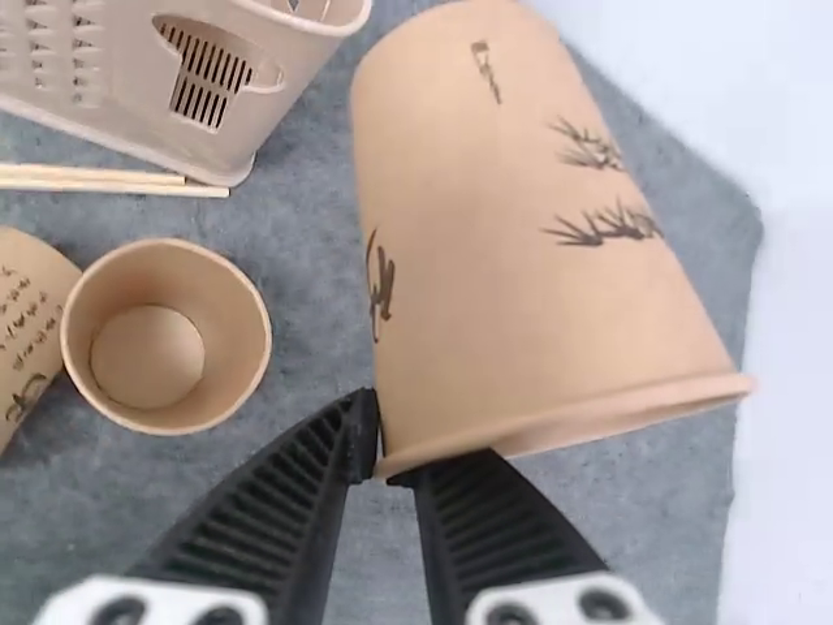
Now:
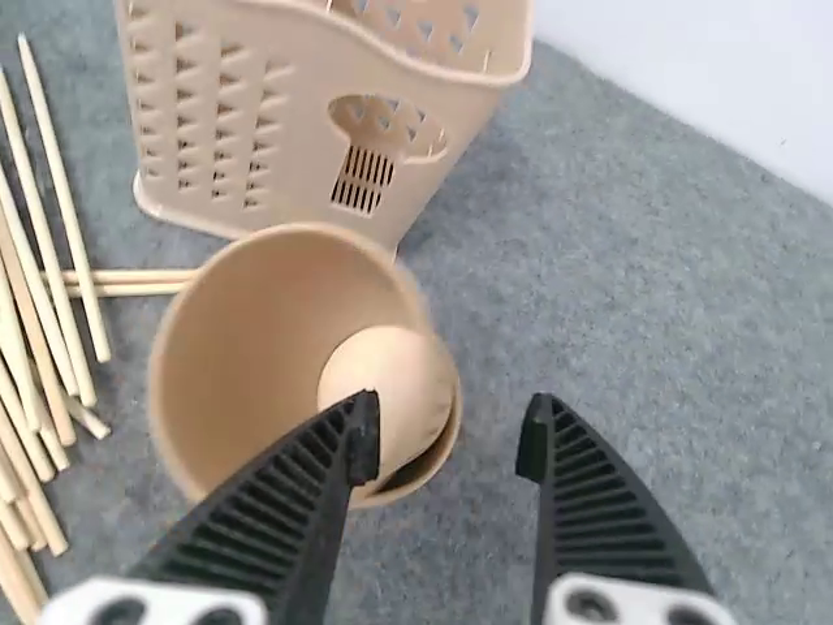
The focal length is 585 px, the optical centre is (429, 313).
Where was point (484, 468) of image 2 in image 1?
[323, 384]
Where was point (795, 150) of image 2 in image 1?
[674, 95]
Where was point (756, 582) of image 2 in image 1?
[553, 487]
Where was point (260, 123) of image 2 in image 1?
[78, 23]
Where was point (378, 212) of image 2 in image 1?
[223, 131]
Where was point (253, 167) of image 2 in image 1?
[77, 64]
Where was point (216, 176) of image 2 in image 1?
[35, 65]
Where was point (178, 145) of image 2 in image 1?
out of view
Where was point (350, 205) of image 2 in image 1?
[193, 115]
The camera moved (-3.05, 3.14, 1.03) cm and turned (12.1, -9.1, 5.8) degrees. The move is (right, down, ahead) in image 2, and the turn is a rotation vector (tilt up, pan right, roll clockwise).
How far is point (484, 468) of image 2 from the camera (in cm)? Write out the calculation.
In image 1: (323, 384)
Lens distortion: small
With the camera's turn undone = (323, 384) rotated by (-12.1, 9.1, -5.8) degrees = (429, 519)
Disparity in x = 429 − 484 = -55 px
Pixels from centre = 429 − 429 = 0 px
Depth = (focal length × move right − pixels from centre × move ahead) ÷ disparity = (585 × (-3.05) − 0 × 1.03) ÷ (-55) = (-1784.25 − 0) ÷ (-55) = -1784.25 ÷ (-55) = 32.4 cm
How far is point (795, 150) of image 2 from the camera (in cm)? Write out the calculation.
In image 1: (674, 95)
Lens distortion: small
With the camera's turn undone = (674, 95) rotated by (-12.1, 9.1, -5.8) degrees = (754, 188)
Disparity in x = 754 − 795 = -41 px
Pixels from centre = 754 − 429 = 325 px
Depth = (focal length × move right − pixels from centre × move ahead) ÷ disparity = (585 × (-3.05) − 325 × 1.03) ÷ (-41) = (-1784.25 − 334.75) ÷ (-41) = -2119 ÷ (-41) = 51.7 cm
